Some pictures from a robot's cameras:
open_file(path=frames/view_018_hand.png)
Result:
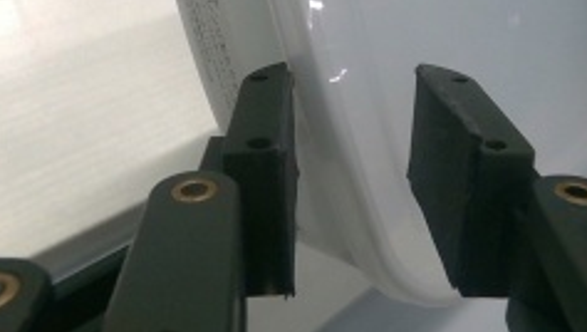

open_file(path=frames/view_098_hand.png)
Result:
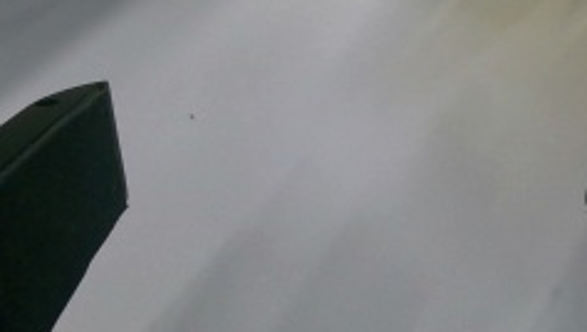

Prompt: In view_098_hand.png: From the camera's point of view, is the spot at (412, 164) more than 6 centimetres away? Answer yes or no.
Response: Yes

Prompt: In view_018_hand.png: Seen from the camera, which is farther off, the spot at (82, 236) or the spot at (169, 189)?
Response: Between the spot at (82, 236) and the spot at (169, 189), the one lying at greater depth is the spot at (82, 236).

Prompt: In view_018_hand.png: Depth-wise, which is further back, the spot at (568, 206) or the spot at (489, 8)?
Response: Checking the spot at (568, 206) against the spot at (489, 8), the farther from the camera turns out to be the spot at (489, 8).

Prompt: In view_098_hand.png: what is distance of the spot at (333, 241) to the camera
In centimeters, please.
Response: The camera sees the spot at (333, 241) at a depth of 13.7 centimetres.

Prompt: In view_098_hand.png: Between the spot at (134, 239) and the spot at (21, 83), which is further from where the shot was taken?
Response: When the spot at (21, 83) and the spot at (134, 239) are compared by camera distance, the farther is the spot at (21, 83).

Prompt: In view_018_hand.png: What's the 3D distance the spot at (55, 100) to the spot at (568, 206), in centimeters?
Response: Measured in 3D, the distance from the spot at (55, 100) to the spot at (568, 206) is 17.2 centimetres.

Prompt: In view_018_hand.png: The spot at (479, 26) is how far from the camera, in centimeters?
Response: In camera coordinates, the spot at (479, 26) has a depth of 14.8 centimetres.

